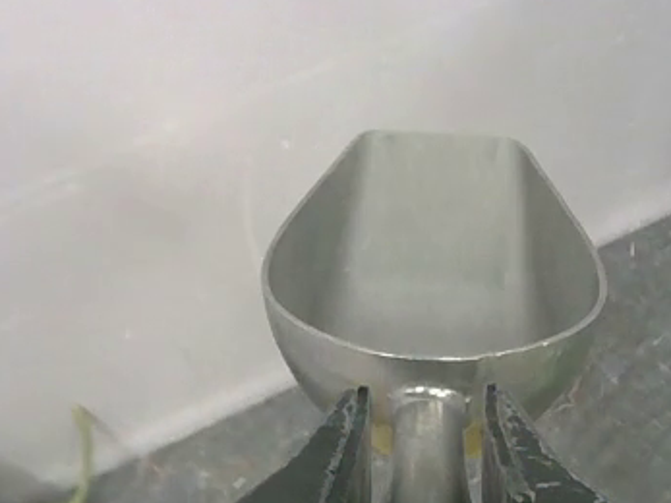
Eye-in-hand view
Going by depth from the camera, is the scoop bowl at (434, 256) the nearer one relative to the surface at (362, 45)? True or false? true
So is the surface at (414, 45) further from the camera than 100 cm, would you say? True or false? false
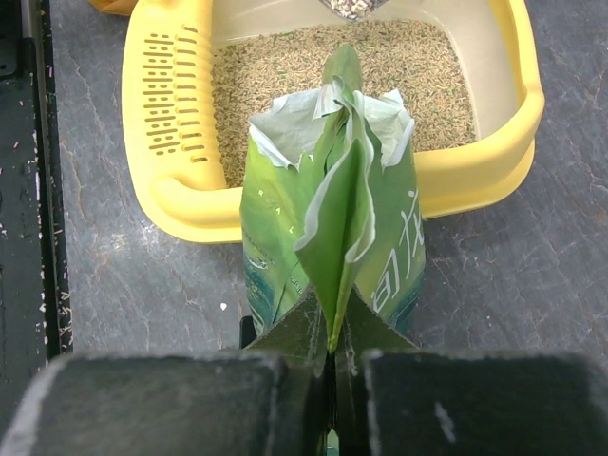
Going by depth from the camera, is the box at (478, 176) the nearer one relative to the surface at (84, 262)? True or false? true
So is the surface at (518, 148) further from the camera than 18 cm, would you say? True or false? true
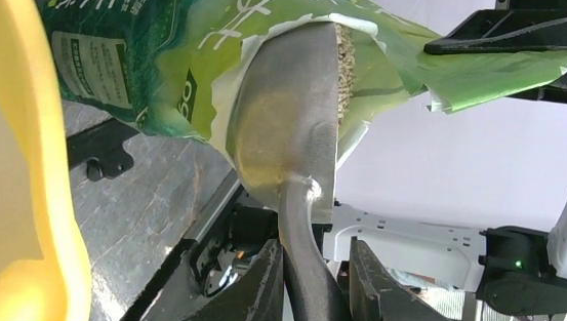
Going by depth from the camera, is the surface at (334, 231) the nearer one relative to the handle at (318, 318)? True or false? false
So is the surface at (349, 44) further from the camera than 40 cm, would you say? True or false? false
